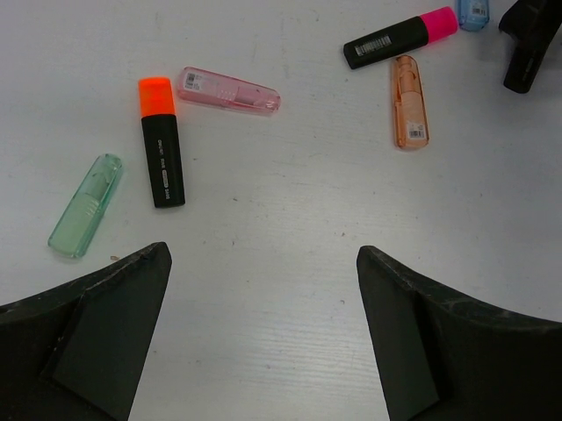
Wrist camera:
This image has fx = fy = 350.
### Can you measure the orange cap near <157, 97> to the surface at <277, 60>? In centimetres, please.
10.8 centimeters.

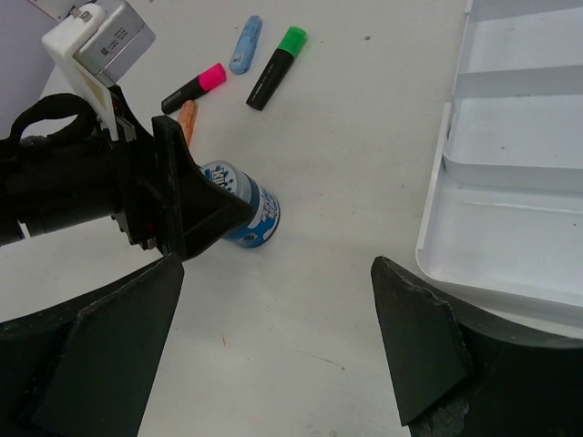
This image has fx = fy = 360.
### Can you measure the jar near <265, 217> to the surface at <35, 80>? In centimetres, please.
73.4 centimeters.

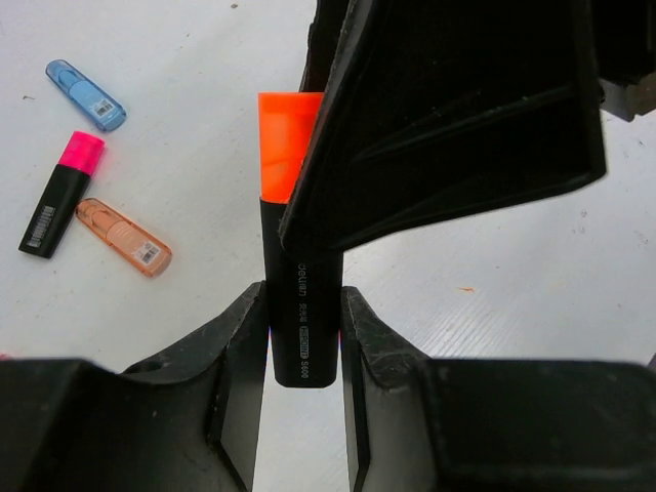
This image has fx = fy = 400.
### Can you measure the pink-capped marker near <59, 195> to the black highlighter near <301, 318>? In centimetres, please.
26.8 centimeters.

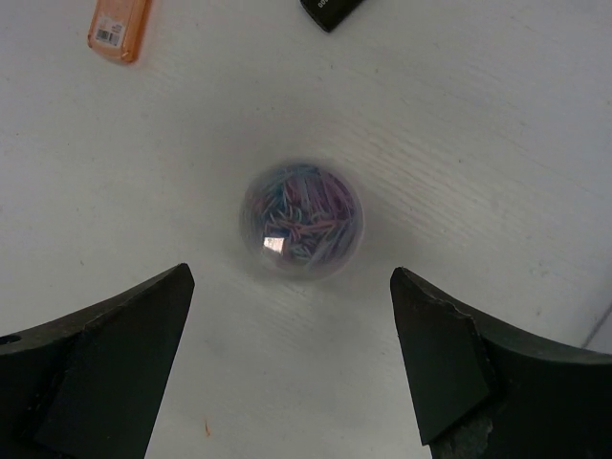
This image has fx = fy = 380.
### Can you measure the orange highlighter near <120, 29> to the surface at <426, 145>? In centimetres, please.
18.3 centimeters.

